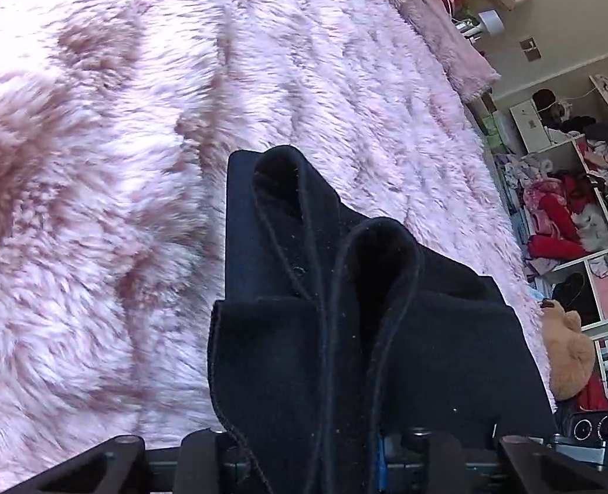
- need distance the brown soft toy seen at <566, 351> to point <488, 7>
Use millimetres.
- As the crow flies, the brown soft toy seen at <566, 351> to point <488, 7> is 1906 millimetres.
- Tell me the distance from the camera to the brown soft toy seen at <566, 351>. Use millimetres.
- The camera sees the brown soft toy seen at <566, 351> at a depth of 612 millimetres.
- What distance is point <129, 395> from the camera at? Use millimetres.
- Point <129, 395> sits 118 millimetres from the camera.
